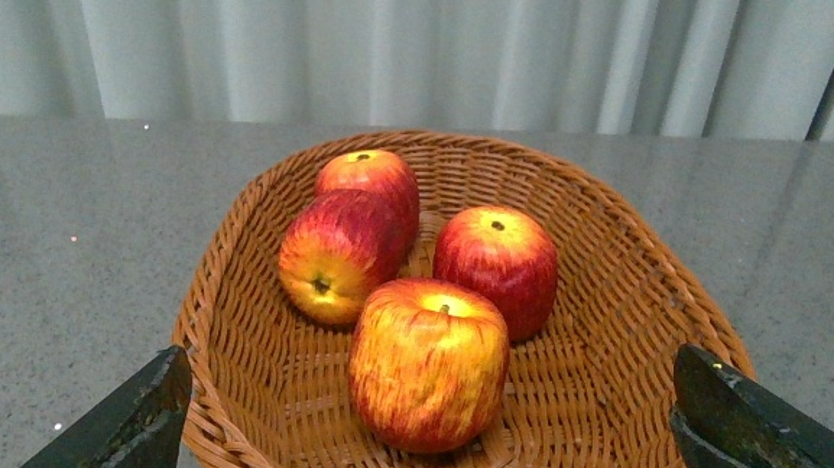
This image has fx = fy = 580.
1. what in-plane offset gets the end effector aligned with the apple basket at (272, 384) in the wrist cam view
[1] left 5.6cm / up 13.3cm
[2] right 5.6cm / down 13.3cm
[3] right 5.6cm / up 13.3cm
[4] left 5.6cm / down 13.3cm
[4]
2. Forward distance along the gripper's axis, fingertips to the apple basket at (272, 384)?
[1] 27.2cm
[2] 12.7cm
[2]
